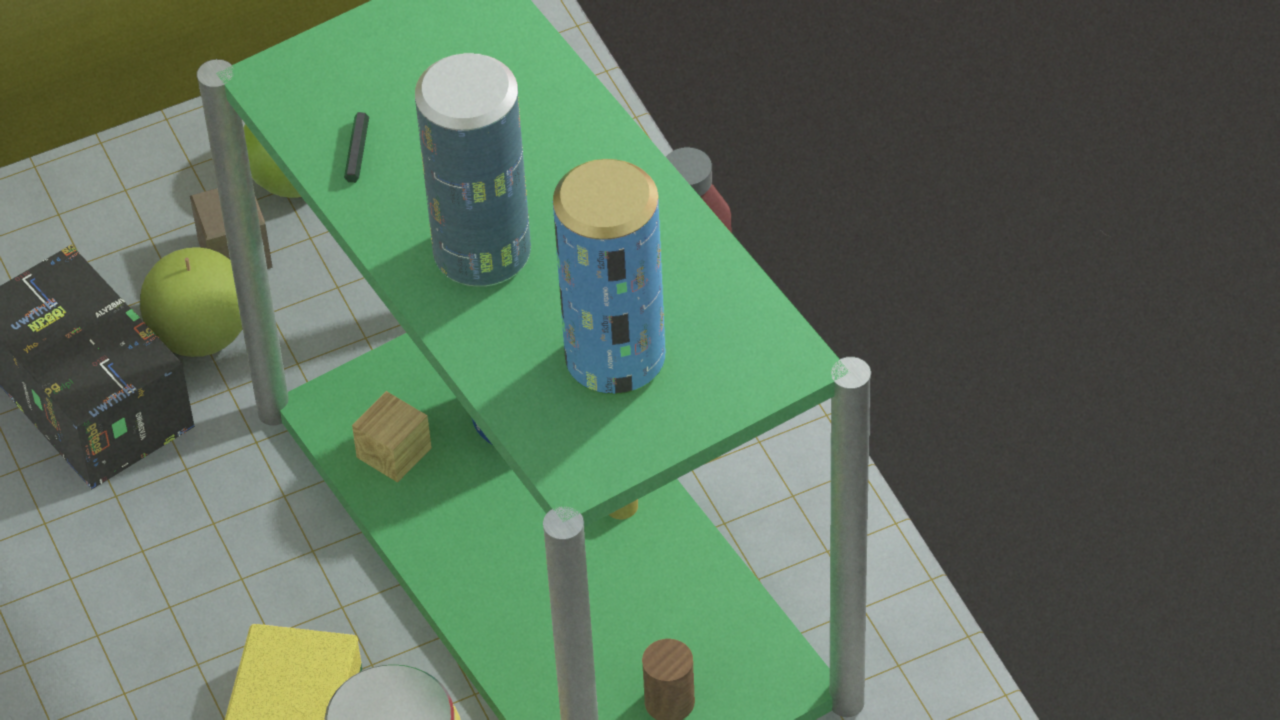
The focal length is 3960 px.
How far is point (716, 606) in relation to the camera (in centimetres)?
235.9

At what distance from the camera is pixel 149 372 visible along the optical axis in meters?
2.42

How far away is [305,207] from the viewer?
2584 millimetres

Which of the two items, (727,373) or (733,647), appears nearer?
(727,373)

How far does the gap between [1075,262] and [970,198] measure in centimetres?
12.0

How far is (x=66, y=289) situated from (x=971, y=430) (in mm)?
1183

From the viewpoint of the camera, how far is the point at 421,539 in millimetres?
2397

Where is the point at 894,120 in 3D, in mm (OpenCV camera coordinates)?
(236, -222, 3678)

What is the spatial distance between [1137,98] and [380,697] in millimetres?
1660

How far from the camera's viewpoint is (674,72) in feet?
12.22

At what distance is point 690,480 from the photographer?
2434 mm

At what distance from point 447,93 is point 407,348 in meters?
0.47

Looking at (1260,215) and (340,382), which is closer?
(340,382)

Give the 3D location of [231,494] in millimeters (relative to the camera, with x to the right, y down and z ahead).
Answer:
(-251, 83, 2440)

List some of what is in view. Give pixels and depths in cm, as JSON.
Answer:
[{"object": "cylinder", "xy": [668, 680], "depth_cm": 227.5}, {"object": "cube", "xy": [391, 436], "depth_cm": 240.6}]

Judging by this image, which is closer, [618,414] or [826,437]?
[618,414]

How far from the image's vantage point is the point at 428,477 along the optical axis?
2.43 m

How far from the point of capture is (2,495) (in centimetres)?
244.5
